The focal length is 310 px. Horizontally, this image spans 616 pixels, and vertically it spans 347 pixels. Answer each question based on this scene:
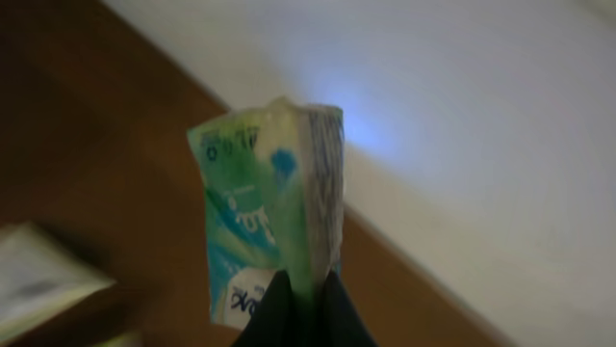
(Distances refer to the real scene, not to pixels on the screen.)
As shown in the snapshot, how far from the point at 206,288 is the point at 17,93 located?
0.374 metres

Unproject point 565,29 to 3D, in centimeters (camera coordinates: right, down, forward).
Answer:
(18.9, -10.3, 22.4)

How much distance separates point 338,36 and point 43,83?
16.77 inches

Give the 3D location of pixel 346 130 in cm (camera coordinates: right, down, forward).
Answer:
(5.4, -5.4, 40.4)

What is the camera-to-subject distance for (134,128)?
457mm

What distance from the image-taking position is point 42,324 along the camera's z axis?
323mm

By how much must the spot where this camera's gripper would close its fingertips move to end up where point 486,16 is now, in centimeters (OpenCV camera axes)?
(14.5, -15.9, 15.3)

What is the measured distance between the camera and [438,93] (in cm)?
30.9

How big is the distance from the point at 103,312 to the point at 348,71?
1.257ft

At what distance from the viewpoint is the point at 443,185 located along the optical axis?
1.212 ft

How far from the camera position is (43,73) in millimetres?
450

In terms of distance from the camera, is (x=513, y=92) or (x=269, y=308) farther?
(x=513, y=92)

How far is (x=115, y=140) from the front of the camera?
439mm

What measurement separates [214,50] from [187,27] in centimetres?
5.5

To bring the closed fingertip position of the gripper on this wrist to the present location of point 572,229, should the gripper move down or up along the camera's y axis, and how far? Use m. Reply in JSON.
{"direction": "down", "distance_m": 0.023}

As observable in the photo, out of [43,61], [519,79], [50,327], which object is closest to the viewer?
[519,79]

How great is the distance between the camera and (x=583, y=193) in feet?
0.934

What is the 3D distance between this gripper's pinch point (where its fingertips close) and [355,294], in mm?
386

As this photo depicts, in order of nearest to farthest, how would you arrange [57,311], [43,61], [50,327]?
[57,311] → [50,327] → [43,61]

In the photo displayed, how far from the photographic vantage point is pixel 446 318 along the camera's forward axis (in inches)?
18.72

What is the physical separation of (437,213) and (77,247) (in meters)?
0.442

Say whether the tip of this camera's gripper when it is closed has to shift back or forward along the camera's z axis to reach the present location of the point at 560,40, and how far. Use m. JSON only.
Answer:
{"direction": "forward", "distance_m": 0.135}

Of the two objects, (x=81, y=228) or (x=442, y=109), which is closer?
(x=442, y=109)

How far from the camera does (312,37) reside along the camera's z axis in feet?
1.139

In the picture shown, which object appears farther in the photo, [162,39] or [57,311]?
[162,39]

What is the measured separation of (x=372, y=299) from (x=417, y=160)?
21.7 cm

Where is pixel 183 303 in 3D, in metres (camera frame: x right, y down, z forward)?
(-0.146, 0.157, 0.373)
